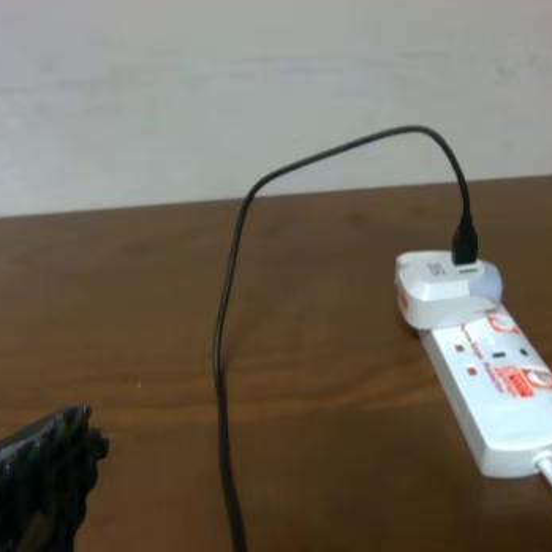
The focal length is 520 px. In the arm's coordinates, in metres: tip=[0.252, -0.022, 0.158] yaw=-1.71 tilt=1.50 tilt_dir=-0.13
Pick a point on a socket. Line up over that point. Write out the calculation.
Socket: at (494, 380)
Where the gripper would land: below the image
Offset right in the image ~ 0.084 m
Offset up in the image ~ 0.169 m
Image right, in the arm's axes = (cos(yaw), sin(yaw)) = (cos(-1.71), sin(-1.71)) = (-0.139, -0.990)
Image up, in the arm's axes = (-sin(yaw), cos(yaw)) = (0.990, -0.139)
Move = offset right * image right + offset up * image up = 0.084 * (-0.139, -0.990) + 0.169 * (0.990, -0.139) = (0.156, -0.107) m
New position = tip + move = (0.252, -0.022) + (0.156, -0.107) = (0.408, -0.129) m
Length of the move = sqrt(0.156**2 + (-0.107)**2) = 0.189 m
Lined up already (within 0.02 m)? 0.189 >= 0.02, so no
